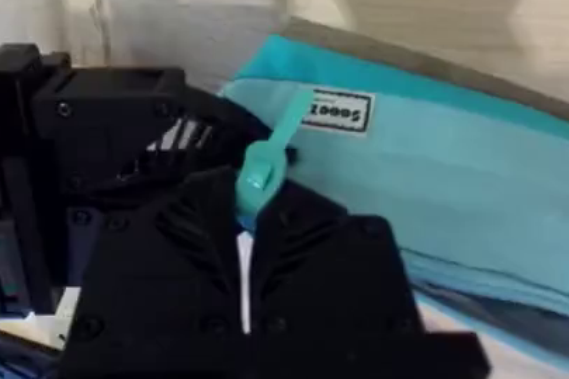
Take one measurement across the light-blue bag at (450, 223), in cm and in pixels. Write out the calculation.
Real span ≈ 9.5 cm
Edges: (428, 301), (488, 96)
Apparent span = √((488 − 428)² + (301 − 96)²) = 214 px
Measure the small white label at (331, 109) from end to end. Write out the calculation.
Real span ≈ 2.5 cm
Edges: (310, 106), (370, 115)
Apparent span = √((370 − 310)² + (115 − 106)²) = 61 px
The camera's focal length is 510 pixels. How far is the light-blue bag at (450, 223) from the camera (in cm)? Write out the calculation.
Depth = focal length × real span / apparent span = 510 × 9.5 / 214 = 22.6 cm
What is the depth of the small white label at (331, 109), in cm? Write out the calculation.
Depth = focal length × real span / apparent span = 510 × 2.5 / 61 = 20.9 cm
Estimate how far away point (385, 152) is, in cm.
21.3
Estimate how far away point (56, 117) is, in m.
0.187
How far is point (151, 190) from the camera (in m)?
0.209
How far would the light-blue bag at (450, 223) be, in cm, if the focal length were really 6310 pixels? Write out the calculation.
Depth = focal length × real span / apparent span = 6310 × 9.5 / 214 = 280.1 cm
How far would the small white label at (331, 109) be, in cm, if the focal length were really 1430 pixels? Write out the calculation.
Depth = focal length × real span / apparent span = 1430 × 2.5 / 61 = 58.6 cm
